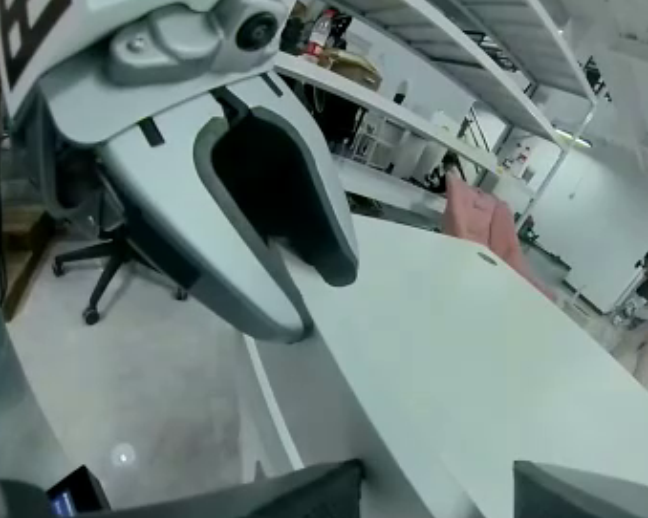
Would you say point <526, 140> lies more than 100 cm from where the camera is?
Yes
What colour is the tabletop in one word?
White
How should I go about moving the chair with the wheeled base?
Roll it slowly across the floor on its casters, keeping it clear of the robot and the table.
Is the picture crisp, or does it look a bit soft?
It looks a bit soft, with the background details blurry.
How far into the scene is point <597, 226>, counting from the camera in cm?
373 cm
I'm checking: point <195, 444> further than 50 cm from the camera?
Yes
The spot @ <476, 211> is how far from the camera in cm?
139 cm
